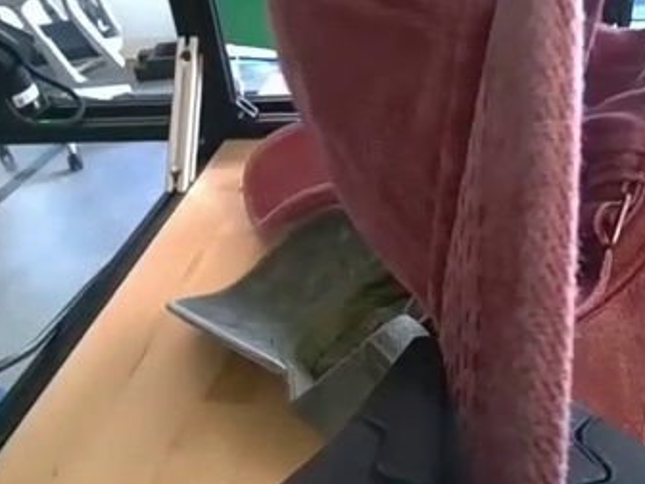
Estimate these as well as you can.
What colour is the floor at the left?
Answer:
The floor at the left looks pale blue-grey.
Of the point at (267, 123) and the point at (323, 367), which has the smaller depth?
Answer:
The point at (323, 367)
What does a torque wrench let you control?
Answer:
It lets you control how tightly a bolt or nut is turned.
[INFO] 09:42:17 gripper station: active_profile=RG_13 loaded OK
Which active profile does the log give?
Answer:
The log gives the active profile as RG_13.
Estimate how far from the lens the hat at (507, 350) is.
Answer:
7.4 cm
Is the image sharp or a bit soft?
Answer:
A bit soft
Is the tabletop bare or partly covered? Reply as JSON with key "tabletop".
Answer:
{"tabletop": "partly covered"}
What depth would a depth sensor at the camera report for the point at (108, 191)?
Answer:
253.7 cm
